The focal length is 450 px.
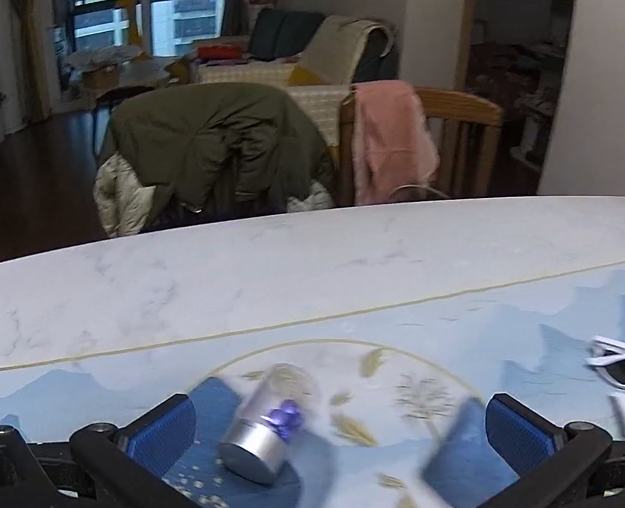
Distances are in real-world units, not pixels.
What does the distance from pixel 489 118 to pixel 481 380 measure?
976 mm

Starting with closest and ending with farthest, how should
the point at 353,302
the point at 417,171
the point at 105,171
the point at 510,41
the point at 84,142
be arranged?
the point at 353,302
the point at 105,171
the point at 417,171
the point at 84,142
the point at 510,41

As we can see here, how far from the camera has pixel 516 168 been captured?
2.963m

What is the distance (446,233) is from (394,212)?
0.073 metres

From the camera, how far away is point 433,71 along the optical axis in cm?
203.7

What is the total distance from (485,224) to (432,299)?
181 mm

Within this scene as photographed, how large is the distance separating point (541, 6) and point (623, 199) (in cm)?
352.7

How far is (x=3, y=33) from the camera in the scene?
10.534 ft

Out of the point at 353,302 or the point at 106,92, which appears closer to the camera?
the point at 353,302

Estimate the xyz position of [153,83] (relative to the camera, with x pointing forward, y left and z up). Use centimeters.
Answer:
(297.6, 115.7, 124.6)

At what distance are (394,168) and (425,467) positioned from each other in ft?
3.134

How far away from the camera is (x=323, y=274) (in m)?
0.438

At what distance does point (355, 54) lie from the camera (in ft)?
6.355

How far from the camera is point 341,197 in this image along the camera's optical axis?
3.860 feet

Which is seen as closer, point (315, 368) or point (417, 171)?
point (315, 368)

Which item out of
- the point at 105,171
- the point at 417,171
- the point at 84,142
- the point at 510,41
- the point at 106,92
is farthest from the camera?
the point at 510,41

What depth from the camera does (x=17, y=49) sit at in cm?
351.4

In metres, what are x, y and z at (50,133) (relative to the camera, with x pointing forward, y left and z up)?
(3.608, 2.458, 1.162)

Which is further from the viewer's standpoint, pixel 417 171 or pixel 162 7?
pixel 162 7

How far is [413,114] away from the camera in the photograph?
1.091 metres

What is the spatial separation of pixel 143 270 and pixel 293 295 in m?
0.162

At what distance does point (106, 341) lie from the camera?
352 millimetres

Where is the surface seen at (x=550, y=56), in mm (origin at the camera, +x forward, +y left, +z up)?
(2962, -1839, 1605)
